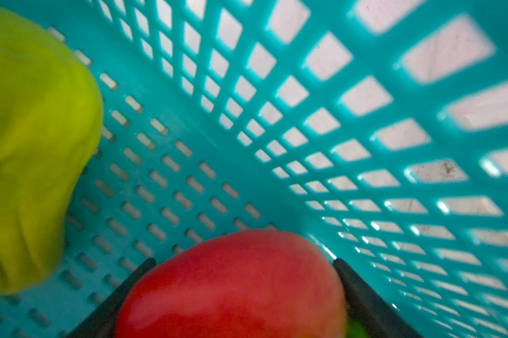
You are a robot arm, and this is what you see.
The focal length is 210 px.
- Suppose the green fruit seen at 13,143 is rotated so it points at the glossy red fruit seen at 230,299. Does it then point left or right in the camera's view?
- Right.
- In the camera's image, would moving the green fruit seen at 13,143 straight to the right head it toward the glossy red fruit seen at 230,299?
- Yes.
